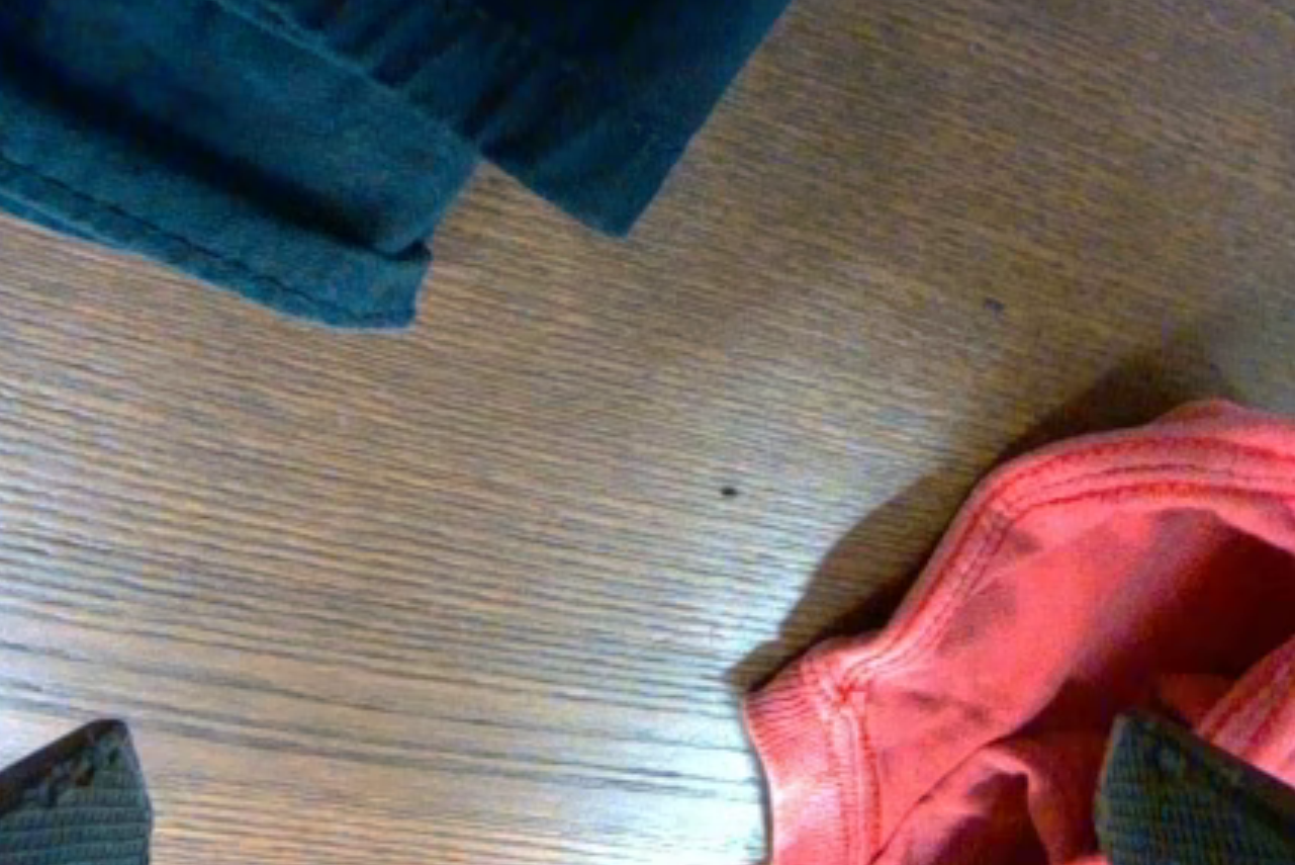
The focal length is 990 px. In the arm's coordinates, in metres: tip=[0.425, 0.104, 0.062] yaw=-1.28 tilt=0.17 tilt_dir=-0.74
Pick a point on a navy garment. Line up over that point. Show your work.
Navy garment: pixel (198, 59)
Where the gripper would land: (564, 472)
Error right in the image ≈ -0.039 m
Error up in the image ≈ 0.064 m
Image right, in the arm's axes = (cos(yaw), sin(yaw)) = (cos(-1.28), sin(-1.28)) = (0.287, -0.958)
Image up, in the arm's axes = (-sin(yaw), cos(yaw)) = (0.958, 0.287)
Move = error right × image right + error up × image up = -0.039 × (0.287, -0.958) + 0.064 × (0.958, 0.287) = (0.050, 0.056) m
New position = tip + move = (0.425, 0.104) + (0.050, 0.056) = (0.475, 0.160) m
Distance to move = √(0.050² + 0.056²) = 0.075 m
Lined up before the move (within 0.02 m)? 0.075 ≥ 0.02, so no
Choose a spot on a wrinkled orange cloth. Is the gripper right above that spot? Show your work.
Wrinkled orange cloth: pixel (1178, 569)
Where the gripper would land: (564, 472)
Error right in the image ≈ 0.109 m
Error up in the image ≈ -0.021 m
Image right, in the arm's axes = (cos(yaw), sin(yaw)) = (cos(-1.28), sin(-1.28)) = (0.287, -0.958)
Image up, in the arm's axes = (-sin(yaw), cos(yaw)) = (0.958, 0.287)
Move = error right × image right + error up × image up = 0.109 × (0.287, -0.958) + (-0.021) × (0.958, 0.287) = (0.011, -0.110) m
New position = tip + move = (0.425, 0.104) + (0.011, -0.110) = (0.436, -0.006) m
Distance to move = √(0.011² + (-0.110)²) = 0.111 m
Lined up (within 0.02 m)? 0.111 ≥ 0.02, so no
